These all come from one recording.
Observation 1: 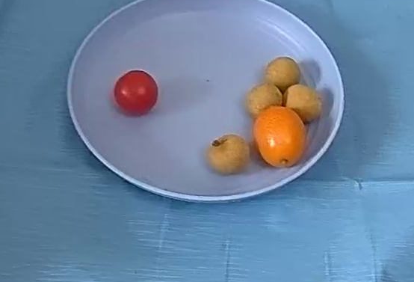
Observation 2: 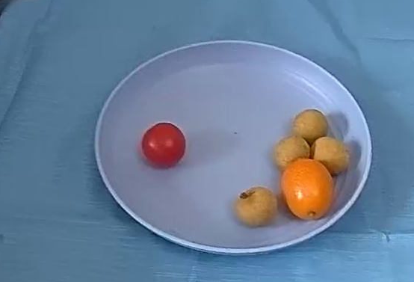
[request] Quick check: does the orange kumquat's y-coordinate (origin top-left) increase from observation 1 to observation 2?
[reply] Yes.
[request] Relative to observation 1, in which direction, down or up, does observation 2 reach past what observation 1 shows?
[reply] Up.
